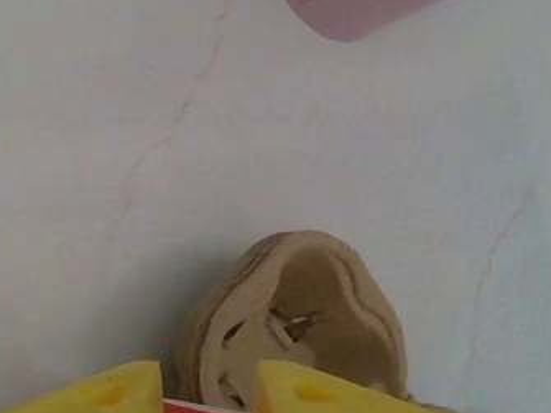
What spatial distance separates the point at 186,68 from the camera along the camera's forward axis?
1.082 ft

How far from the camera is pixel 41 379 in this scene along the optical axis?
0.263 metres

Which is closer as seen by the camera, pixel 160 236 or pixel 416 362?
pixel 160 236

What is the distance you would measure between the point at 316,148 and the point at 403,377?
5.35 inches

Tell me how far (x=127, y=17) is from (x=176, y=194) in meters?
0.092

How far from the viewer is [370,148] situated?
415 millimetres

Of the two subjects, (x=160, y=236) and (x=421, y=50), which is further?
(x=421, y=50)

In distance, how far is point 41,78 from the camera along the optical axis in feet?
0.908

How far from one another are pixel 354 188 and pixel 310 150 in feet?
0.133

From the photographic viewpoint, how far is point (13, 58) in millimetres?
269

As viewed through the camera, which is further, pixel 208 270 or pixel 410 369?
pixel 410 369

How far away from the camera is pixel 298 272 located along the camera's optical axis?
30.4cm

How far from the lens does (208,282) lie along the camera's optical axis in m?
0.323

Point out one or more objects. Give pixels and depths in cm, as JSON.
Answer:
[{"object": "brown pulp carrier", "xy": [305, 318], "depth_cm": 32.4}]

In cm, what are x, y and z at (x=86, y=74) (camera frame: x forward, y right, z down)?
(29.2, -8.9, -6.1)

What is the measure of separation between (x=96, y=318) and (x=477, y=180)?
0.312 m

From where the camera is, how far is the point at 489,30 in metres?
0.529

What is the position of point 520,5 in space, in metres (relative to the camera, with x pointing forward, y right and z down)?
(0.569, 0.209, -0.173)
